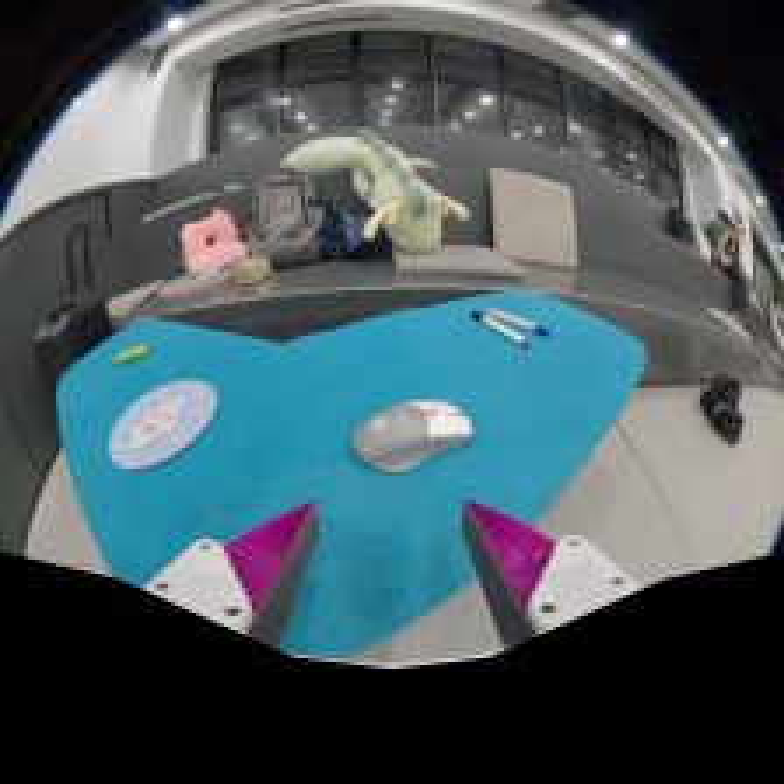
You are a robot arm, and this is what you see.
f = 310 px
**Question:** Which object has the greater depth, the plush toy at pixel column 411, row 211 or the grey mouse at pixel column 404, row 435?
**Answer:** plush toy

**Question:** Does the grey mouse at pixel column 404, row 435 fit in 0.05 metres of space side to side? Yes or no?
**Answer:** No.

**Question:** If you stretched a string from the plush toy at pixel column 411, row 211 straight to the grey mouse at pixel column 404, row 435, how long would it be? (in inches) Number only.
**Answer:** 36.2

